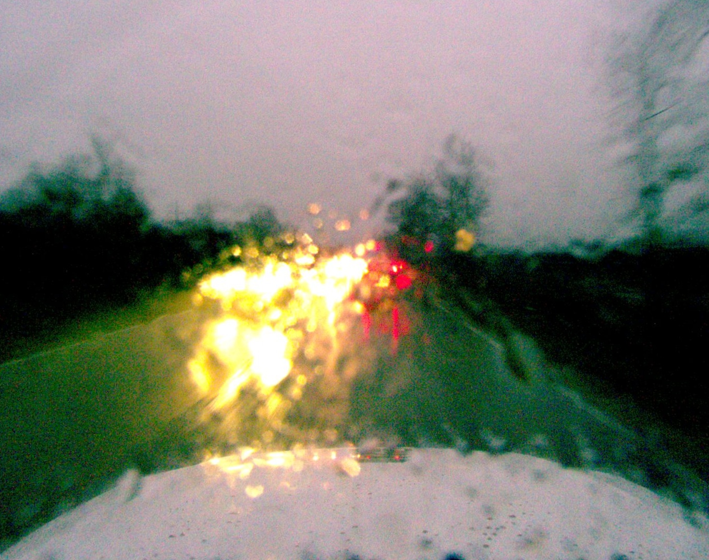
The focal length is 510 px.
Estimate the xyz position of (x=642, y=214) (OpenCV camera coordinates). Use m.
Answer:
(6.86, -1.54, 11.86)

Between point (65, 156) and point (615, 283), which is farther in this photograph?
point (65, 156)

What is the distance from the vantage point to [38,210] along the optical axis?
1700 centimetres

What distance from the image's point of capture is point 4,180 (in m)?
18.7

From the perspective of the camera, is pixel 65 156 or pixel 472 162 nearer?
pixel 65 156

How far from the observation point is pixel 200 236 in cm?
3154

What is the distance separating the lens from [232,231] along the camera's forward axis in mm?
36293

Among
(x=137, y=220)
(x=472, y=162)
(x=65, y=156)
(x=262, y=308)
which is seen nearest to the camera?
(x=262, y=308)

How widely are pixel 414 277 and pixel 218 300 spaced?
24.5 ft

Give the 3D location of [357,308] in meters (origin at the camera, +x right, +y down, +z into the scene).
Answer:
(0.13, 1.07, 19.45)

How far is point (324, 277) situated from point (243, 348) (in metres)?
32.7

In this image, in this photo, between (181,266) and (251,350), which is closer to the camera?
(251,350)

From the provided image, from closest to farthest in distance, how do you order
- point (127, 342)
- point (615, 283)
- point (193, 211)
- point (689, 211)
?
point (127, 342) < point (689, 211) < point (615, 283) < point (193, 211)

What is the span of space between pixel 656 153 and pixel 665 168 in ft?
1.38

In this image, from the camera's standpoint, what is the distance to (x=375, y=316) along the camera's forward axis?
19.4 meters

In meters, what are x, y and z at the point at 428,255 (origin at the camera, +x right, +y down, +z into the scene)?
(2.83, -0.96, 19.24)

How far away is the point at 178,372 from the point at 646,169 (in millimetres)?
10908

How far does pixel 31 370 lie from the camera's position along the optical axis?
7409 millimetres

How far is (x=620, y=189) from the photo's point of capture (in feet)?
39.9

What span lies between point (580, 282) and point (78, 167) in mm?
19271

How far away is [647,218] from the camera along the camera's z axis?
459 inches

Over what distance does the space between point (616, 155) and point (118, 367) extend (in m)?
12.2

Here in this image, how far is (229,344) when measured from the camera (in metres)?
9.14
